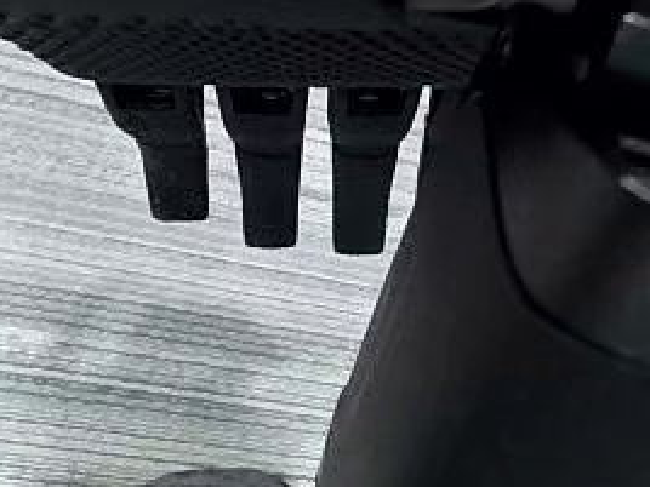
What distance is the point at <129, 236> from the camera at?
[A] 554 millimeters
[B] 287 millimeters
[A] 554 millimeters
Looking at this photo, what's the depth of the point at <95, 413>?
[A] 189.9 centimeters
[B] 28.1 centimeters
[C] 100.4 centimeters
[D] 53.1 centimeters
[D] 53.1 centimeters
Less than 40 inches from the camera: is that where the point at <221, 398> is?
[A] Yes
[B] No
[A] Yes
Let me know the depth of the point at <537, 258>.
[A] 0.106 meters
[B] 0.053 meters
[B] 0.053 meters
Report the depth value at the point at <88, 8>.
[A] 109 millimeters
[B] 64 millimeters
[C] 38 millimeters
[B] 64 millimeters
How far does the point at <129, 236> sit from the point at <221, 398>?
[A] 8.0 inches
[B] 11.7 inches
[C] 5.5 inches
[C] 5.5 inches
